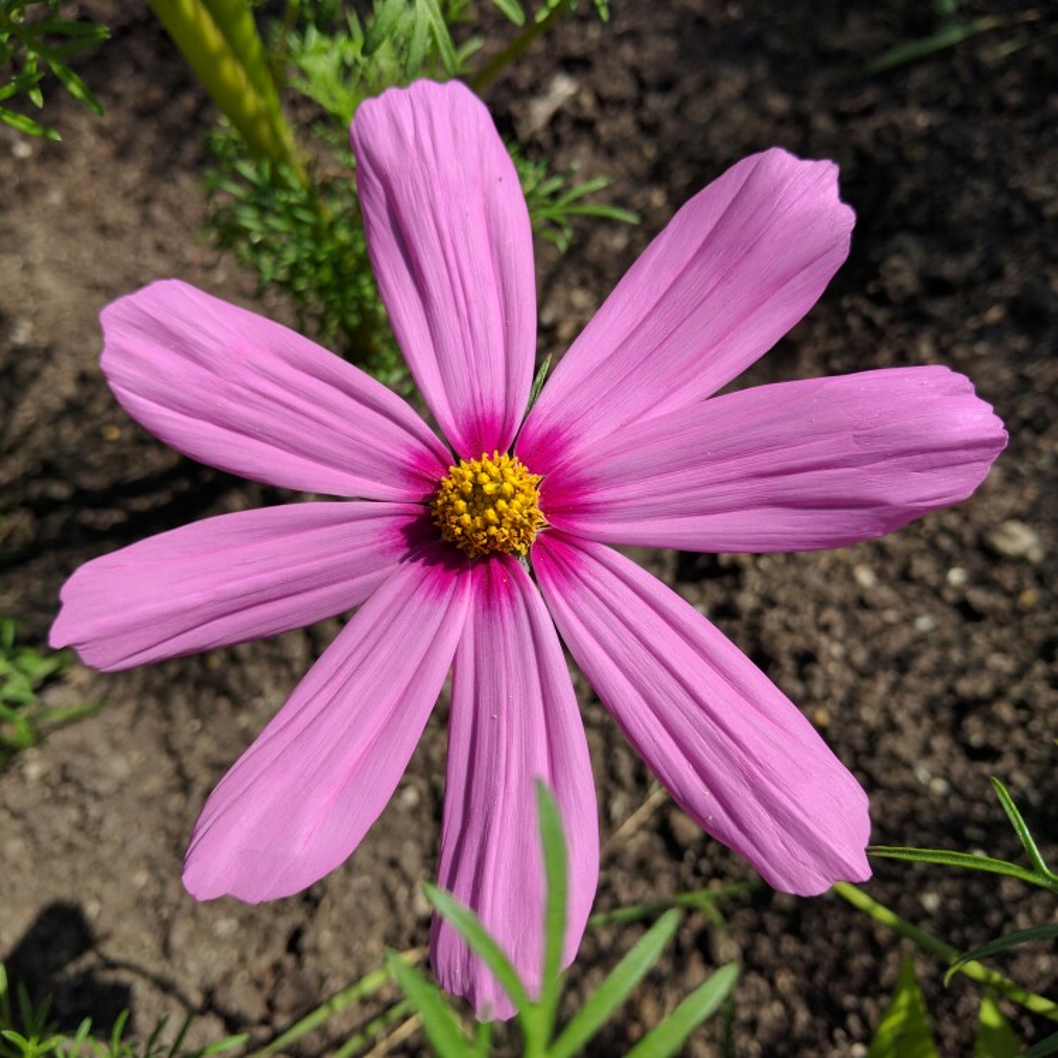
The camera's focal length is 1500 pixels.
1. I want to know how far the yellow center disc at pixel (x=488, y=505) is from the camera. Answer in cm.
Maybe 13.1 cm.
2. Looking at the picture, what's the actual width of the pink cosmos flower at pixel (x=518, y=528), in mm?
Looks like 76 mm.
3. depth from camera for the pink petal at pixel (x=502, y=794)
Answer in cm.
Around 12.3 cm.
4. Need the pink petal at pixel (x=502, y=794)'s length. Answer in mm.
close to 37 mm
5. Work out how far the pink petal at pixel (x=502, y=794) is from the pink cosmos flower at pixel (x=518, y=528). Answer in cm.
I get 2.3 cm.
